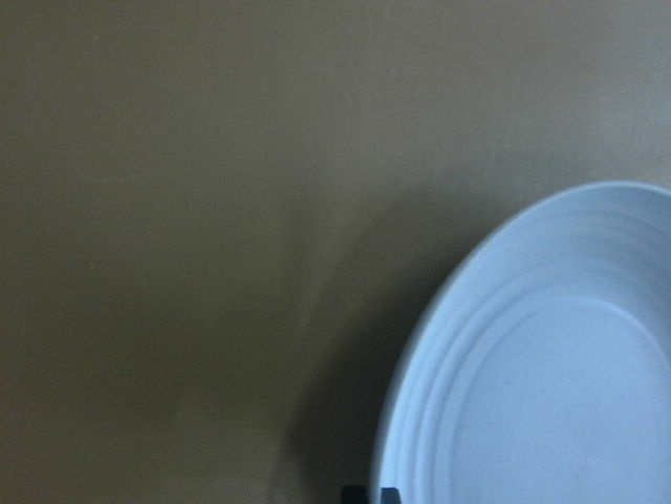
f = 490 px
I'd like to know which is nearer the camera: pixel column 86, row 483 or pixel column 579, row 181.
pixel column 86, row 483
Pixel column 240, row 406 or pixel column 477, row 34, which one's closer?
pixel column 240, row 406
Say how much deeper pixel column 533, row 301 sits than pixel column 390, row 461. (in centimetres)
4
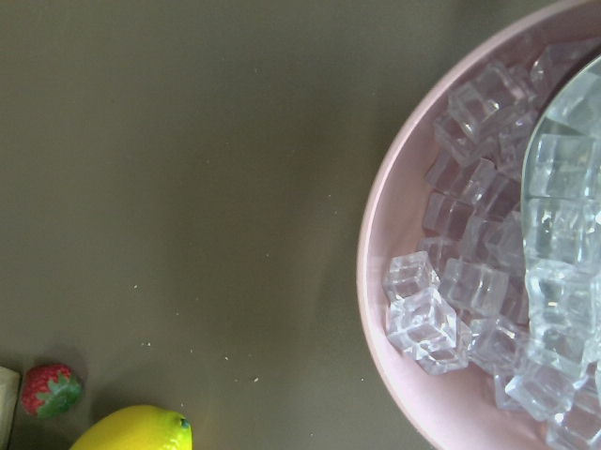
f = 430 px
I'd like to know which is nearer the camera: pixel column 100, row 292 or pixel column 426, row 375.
pixel column 426, row 375
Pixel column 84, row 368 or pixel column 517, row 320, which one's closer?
pixel column 517, row 320
